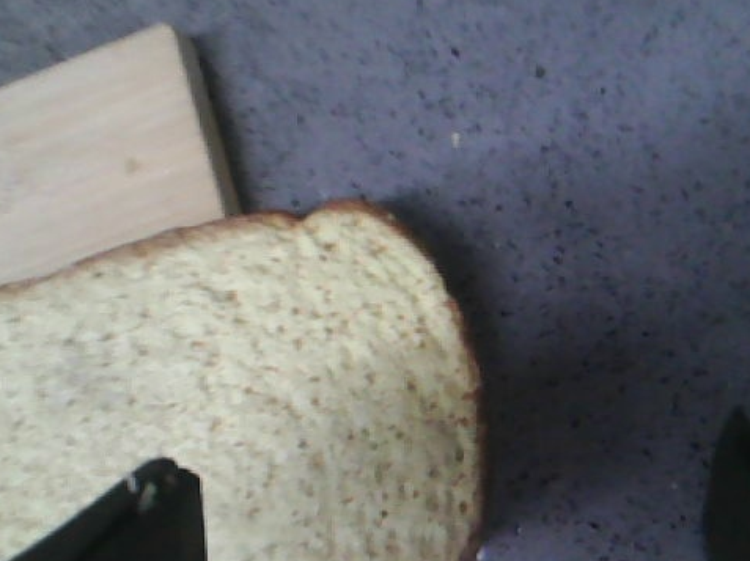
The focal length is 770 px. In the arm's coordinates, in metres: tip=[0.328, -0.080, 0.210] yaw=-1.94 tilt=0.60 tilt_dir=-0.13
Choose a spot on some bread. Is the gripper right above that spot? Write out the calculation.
Bread: pixel (205, 440)
Going straight down, the gripper lands at: (509, 489)
Error right in the picture ≈ -0.073 m
Error up in the picture ≈ 0.014 m
Picture right, in the arm's axes = (cos(yaw), sin(yaw)) = (cos(-1.94), sin(-1.94)) = (-0.361, -0.933)
Picture up, in the arm's axes = (-sin(yaw), cos(yaw)) = (0.933, -0.361)
Move = error right × picture right + error up × picture up = -0.073 × (-0.361, -0.933) + 0.014 × (0.933, -0.361) = (0.039, 0.063) m
Target = tip + move = (0.328, -0.080) + (0.039, 0.063) = (0.367, -0.017) m
Length of the move = √(0.039² + 0.063²) = 0.074 m
Lined up (within 0.02 m)? 0.074 ≥ 0.02, so no
